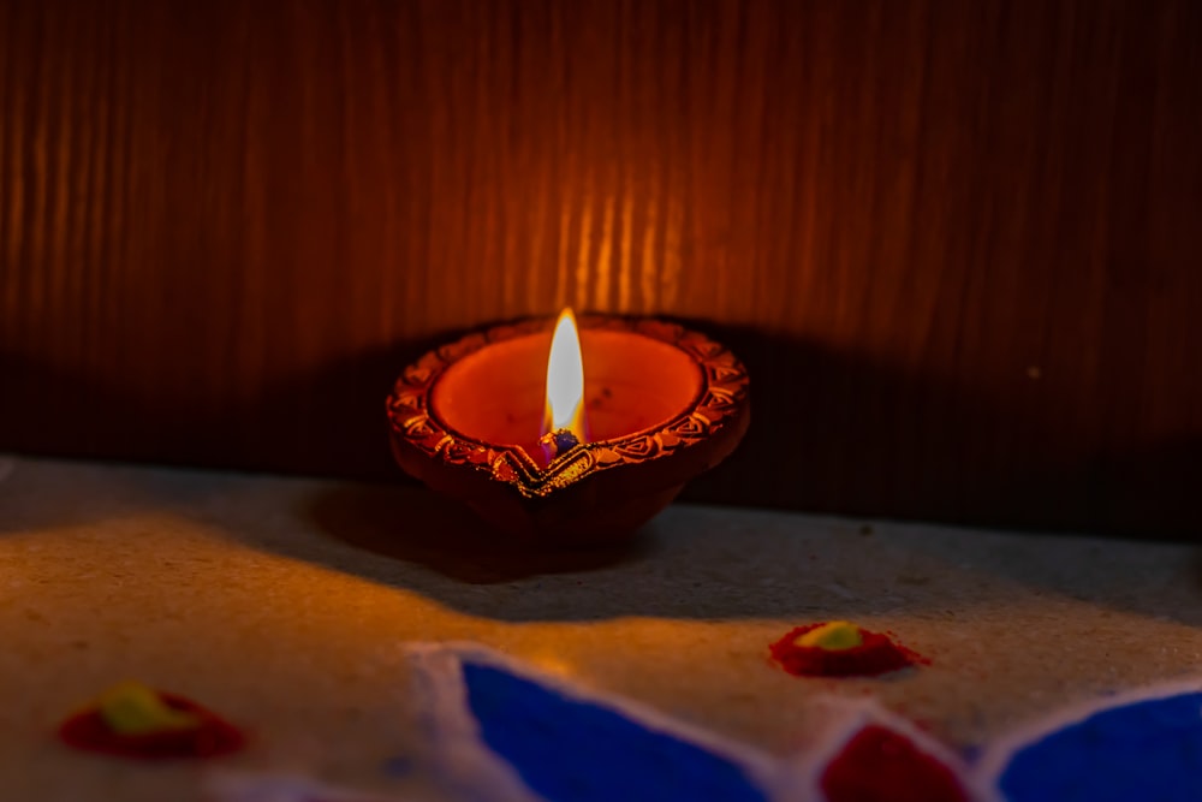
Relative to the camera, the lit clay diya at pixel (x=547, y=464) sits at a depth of 46.1 centimeters.
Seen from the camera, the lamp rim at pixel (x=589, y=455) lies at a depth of 46.0 centimeters.
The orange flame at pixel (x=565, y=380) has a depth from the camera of 48.4 centimeters.
